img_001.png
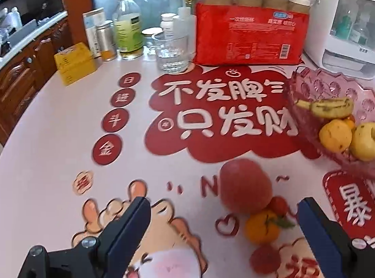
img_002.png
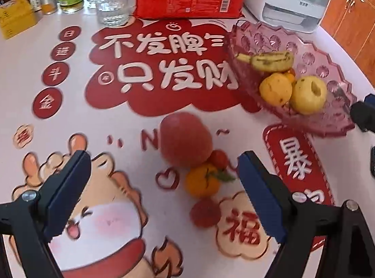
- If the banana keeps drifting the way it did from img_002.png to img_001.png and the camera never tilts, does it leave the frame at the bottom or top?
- bottom
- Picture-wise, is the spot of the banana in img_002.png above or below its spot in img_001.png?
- above
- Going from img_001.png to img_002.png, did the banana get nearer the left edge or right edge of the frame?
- left edge
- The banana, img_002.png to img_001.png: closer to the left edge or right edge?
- right edge
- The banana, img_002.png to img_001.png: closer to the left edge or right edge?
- right edge
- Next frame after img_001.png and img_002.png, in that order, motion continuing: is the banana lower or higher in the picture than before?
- higher
